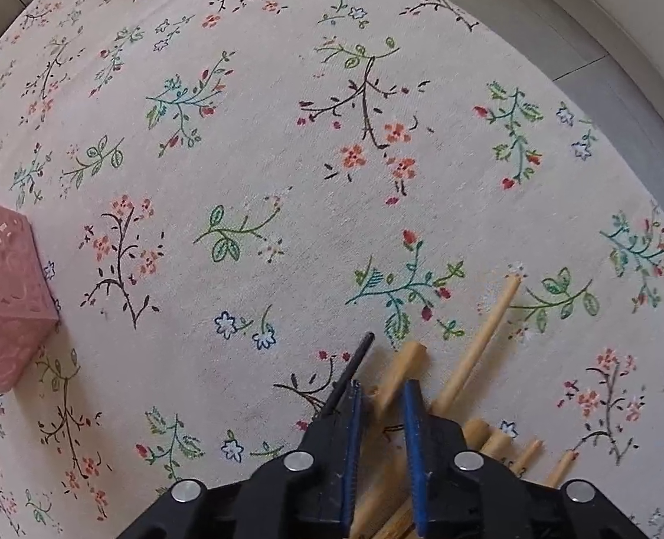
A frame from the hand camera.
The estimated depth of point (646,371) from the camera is 0.114 m.
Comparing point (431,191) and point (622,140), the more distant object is point (622,140).
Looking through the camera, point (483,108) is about 0.136 m away.
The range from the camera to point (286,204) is 0.134 m.
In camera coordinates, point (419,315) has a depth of 0.125 m.
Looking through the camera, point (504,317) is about 0.123 m away.
